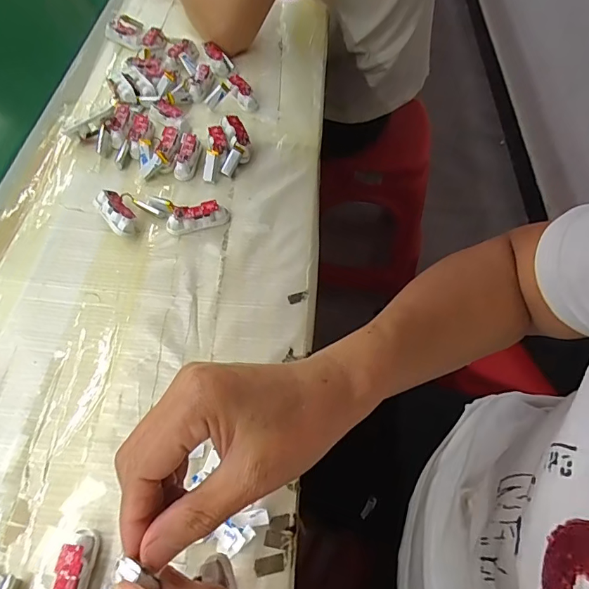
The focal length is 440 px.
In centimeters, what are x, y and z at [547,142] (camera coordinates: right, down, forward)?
(67.5, -40.6, 118.0)

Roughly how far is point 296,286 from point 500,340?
179mm

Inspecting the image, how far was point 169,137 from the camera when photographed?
495 millimetres

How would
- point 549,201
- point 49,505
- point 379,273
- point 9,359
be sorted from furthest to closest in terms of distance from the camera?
1. point 549,201
2. point 379,273
3. point 9,359
4. point 49,505

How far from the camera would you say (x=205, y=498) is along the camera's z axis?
20.1cm

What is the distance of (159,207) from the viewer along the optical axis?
0.45 m

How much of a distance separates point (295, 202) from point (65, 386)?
0.903 ft

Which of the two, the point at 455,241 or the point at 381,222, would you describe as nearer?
the point at 381,222

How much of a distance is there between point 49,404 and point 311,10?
0.65 m

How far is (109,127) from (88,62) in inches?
7.30

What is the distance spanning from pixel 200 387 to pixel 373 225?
2.892 ft

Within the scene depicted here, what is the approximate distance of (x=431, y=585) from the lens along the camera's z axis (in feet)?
1.15

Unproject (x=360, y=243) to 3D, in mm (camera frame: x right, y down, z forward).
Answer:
(164, -126, 1090)

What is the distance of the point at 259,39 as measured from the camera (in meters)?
0.64

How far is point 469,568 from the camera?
32.7 centimetres

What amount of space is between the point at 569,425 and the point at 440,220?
119.1cm

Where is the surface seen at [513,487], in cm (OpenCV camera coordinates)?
(15.9, 14.0, 32.1)

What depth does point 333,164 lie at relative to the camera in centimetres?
91.5

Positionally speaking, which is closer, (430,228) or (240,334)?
(240,334)

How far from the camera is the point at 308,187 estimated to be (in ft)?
1.58

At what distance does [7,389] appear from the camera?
356mm

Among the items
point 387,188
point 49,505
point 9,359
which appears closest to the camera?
point 49,505

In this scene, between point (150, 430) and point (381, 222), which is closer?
point (150, 430)
